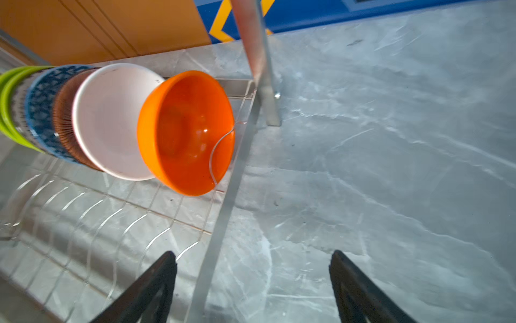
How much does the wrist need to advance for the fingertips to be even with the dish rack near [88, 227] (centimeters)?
13.6 centimeters

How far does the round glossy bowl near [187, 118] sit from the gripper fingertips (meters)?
0.168 meters

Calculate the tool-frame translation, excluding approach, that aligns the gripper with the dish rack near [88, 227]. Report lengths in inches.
left: 9.8 inches / down: 4.8 inches

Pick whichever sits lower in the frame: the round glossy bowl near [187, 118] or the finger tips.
the finger tips

